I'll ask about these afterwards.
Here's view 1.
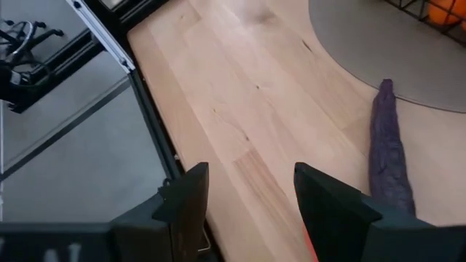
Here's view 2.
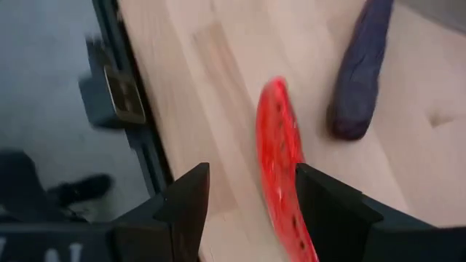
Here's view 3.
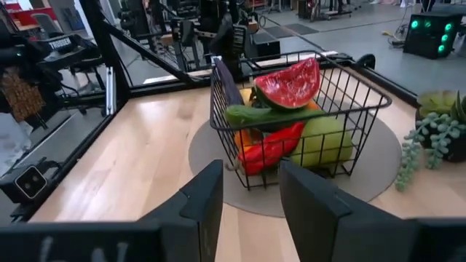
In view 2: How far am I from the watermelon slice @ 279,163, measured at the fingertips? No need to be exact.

~7 centimeters

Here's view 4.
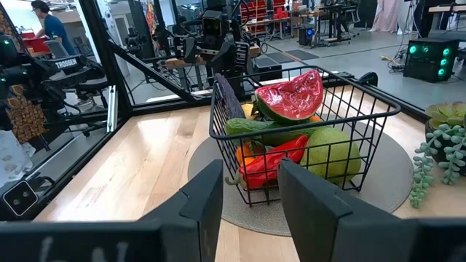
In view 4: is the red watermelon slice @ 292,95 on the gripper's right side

yep

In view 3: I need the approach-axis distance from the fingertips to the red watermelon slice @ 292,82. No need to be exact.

~30 centimeters

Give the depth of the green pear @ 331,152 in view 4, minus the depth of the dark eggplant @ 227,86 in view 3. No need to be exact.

-17 centimeters

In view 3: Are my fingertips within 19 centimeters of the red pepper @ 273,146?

nope

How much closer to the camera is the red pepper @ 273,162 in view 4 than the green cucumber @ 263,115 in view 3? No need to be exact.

6 centimeters

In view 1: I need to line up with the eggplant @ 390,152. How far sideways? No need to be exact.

right: 14 centimeters

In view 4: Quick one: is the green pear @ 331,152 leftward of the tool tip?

nope

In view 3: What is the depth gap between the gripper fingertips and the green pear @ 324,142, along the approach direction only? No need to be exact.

~21 centimeters

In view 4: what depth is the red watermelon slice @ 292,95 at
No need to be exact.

~38 centimeters

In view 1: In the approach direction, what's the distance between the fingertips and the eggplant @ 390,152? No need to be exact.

~10 centimeters

